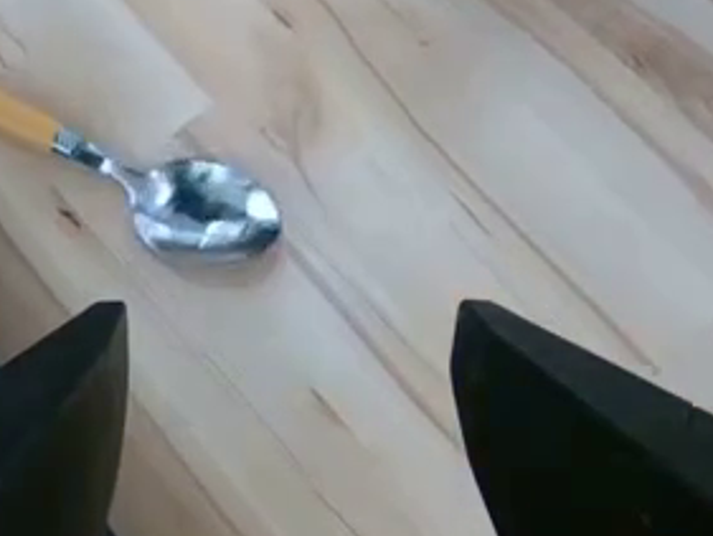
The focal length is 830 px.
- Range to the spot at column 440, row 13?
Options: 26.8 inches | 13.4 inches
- 13.4 inches
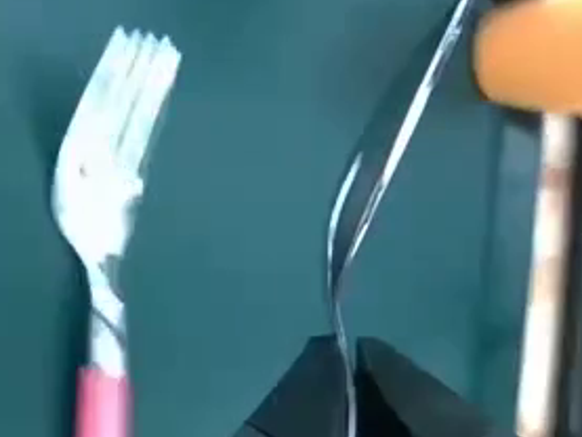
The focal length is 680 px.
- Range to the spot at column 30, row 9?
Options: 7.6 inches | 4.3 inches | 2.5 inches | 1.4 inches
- 7.6 inches
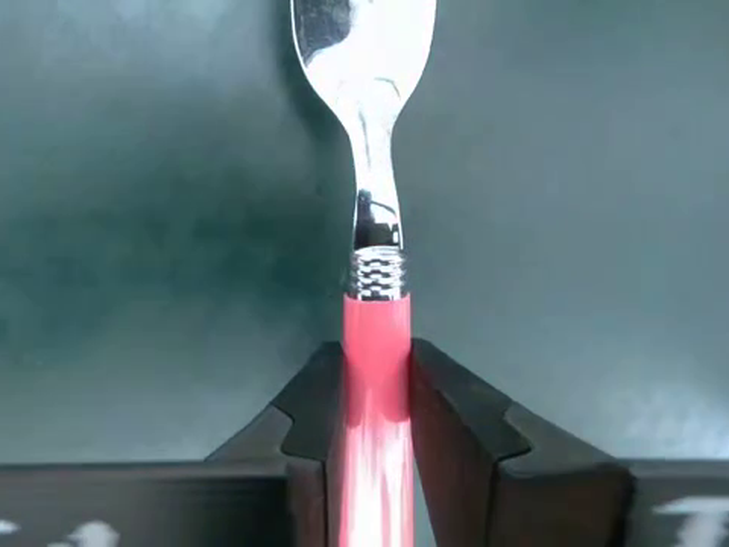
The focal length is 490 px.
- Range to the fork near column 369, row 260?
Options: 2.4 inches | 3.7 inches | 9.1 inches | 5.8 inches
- 3.7 inches
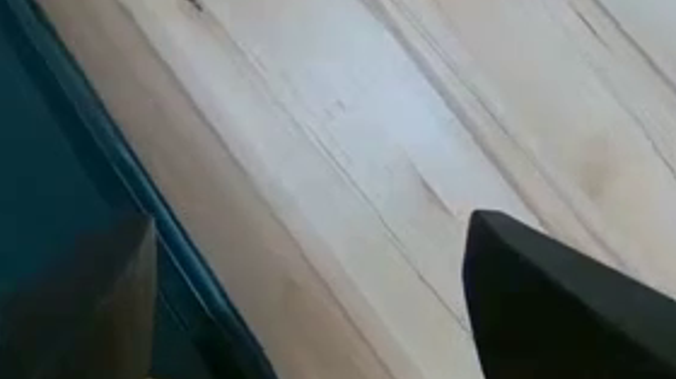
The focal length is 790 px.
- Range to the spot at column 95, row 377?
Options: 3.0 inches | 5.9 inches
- 3.0 inches
